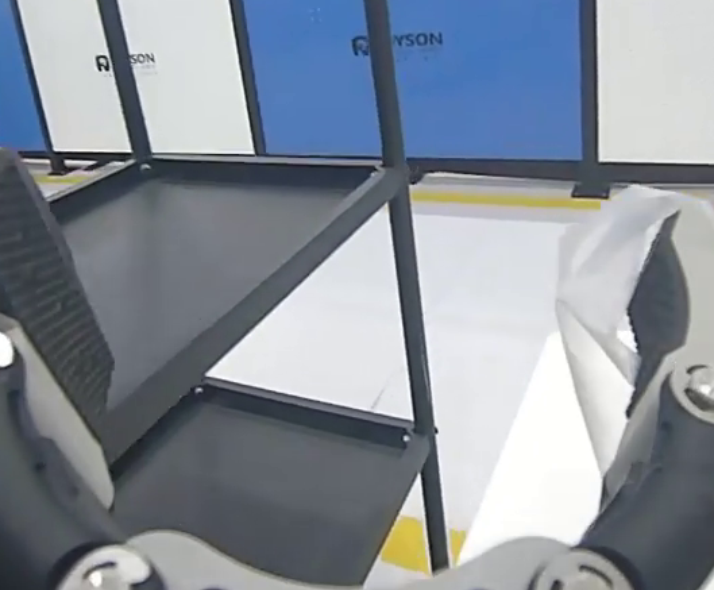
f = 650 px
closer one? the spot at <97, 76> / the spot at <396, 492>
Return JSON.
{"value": "spot at <396, 492>"}
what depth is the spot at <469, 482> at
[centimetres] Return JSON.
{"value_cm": 129}
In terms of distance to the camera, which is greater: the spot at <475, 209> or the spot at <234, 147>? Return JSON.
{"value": "spot at <234, 147>"}
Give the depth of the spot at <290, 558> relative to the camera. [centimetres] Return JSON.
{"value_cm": 71}
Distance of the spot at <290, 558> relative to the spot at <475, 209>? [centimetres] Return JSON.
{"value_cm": 191}
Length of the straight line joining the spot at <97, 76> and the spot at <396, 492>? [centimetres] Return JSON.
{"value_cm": 296}
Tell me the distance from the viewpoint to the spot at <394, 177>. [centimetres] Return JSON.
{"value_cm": 66}
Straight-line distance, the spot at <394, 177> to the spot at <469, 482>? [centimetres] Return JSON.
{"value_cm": 80}
